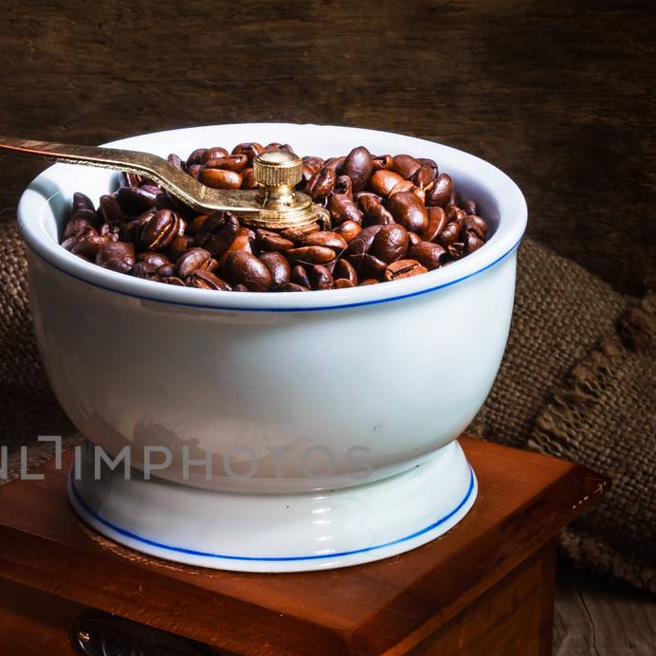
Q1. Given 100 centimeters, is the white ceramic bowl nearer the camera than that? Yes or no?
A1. Yes.

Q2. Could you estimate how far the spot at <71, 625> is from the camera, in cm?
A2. 60.4 centimeters.

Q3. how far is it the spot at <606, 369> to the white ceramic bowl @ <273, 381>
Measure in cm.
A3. 22.5 centimeters.

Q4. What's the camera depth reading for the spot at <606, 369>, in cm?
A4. 74.9 centimeters.

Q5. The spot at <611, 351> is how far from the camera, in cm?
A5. 75.3 centimeters.

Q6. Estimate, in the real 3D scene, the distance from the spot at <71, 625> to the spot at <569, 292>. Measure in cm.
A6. 24.0 centimeters.

